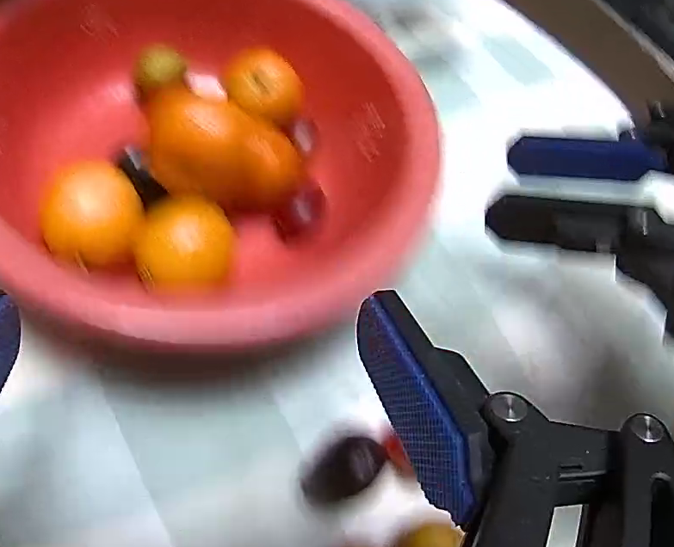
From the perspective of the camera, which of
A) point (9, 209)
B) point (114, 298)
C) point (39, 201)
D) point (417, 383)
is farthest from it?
point (39, 201)

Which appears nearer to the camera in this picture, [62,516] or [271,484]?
[62,516]

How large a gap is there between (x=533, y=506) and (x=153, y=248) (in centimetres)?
14.2

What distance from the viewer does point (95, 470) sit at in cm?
15.6

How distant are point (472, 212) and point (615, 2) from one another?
82.71 inches

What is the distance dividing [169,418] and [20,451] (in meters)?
0.05

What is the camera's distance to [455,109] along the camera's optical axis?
0.31 metres

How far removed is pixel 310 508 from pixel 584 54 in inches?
66.72

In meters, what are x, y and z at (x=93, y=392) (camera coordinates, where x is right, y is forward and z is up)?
(-0.081, 0.168, -0.044)

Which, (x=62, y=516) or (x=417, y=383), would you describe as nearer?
(x=417, y=383)

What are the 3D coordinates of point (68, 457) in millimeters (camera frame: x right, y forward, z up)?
(-83, 154, -66)

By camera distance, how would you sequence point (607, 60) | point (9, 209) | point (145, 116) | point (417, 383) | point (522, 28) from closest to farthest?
point (417, 383) < point (9, 209) < point (145, 116) < point (522, 28) < point (607, 60)

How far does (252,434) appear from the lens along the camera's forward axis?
0.597 feet

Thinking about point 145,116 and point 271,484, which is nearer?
point 271,484

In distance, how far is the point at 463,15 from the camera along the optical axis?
382mm

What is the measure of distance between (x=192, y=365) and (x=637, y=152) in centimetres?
17.6

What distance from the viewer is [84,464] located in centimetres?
15.6

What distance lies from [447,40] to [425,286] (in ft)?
0.68

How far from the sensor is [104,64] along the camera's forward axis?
22.1 centimetres

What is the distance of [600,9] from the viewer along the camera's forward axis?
1.76m

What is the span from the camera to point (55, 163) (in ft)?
0.65

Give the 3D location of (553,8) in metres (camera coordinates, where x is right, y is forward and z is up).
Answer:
(0.814, 1.582, 0.840)

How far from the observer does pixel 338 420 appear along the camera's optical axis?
7.68 inches
